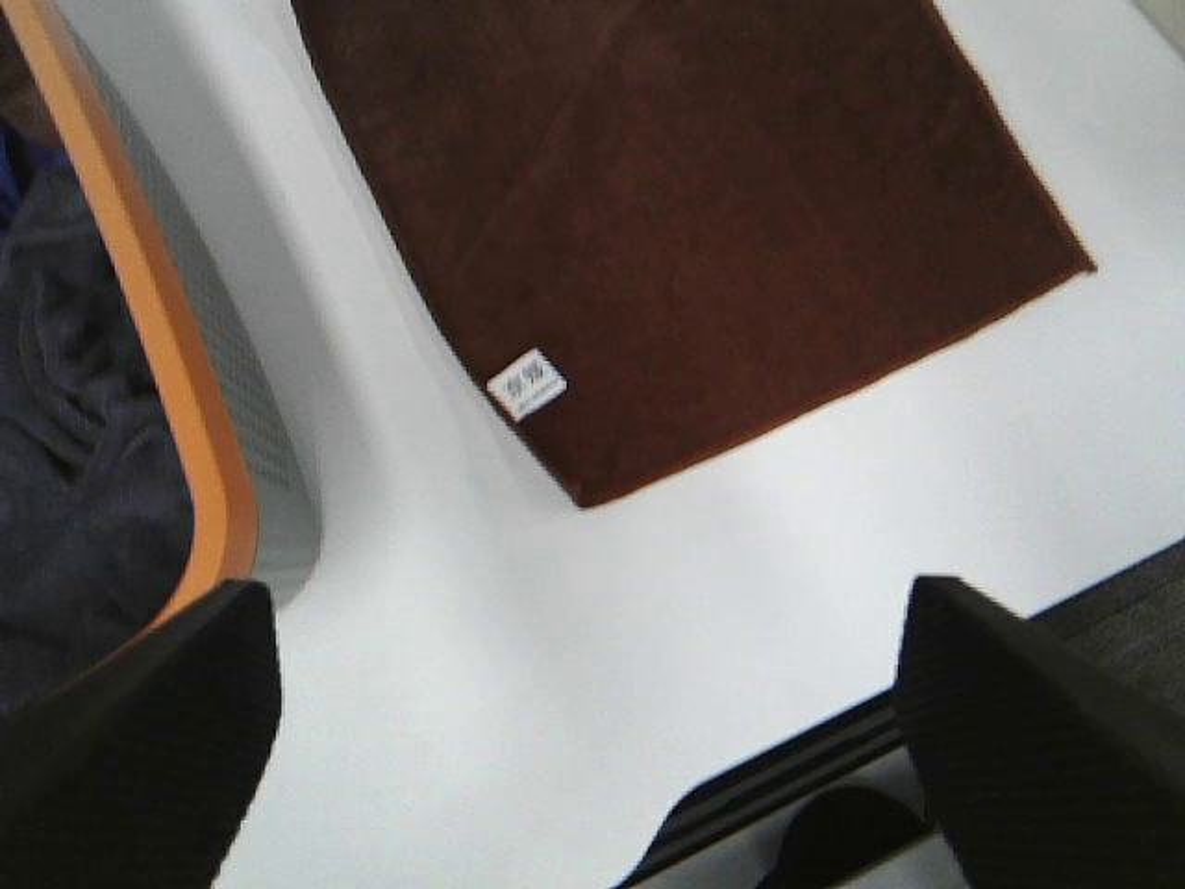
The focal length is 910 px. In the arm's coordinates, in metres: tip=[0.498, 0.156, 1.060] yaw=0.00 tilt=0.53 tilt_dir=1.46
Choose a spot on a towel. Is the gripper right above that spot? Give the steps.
Towel: at (706, 204)
Spot straight below the gripper: (530, 577)
Error right in the image ~ 0.090 m
Error up in the image ~ 0.196 m
Image right, in the arm's axes = (cos(yaw), sin(yaw)) = (cos(0.00), sin(0.00)) = (1.000, 0.000)
Image up, in the arm's axes = (-sin(yaw), cos(yaw)) = (0.000, 1.000)
Move = error right * image right + error up * image up = 0.090 * (1.000, 0.000) + 0.196 * (0.000, 1.000) = (0.090, 0.196) m
Target = tip + move = (0.498, 0.156) + (0.090, 0.196) = (0.588, 0.352) m
Length of the move = sqrt(0.090**2 + 0.196**2) = 0.216 m
Lined up (within 0.02 m)? 0.216 >= 0.02, so no
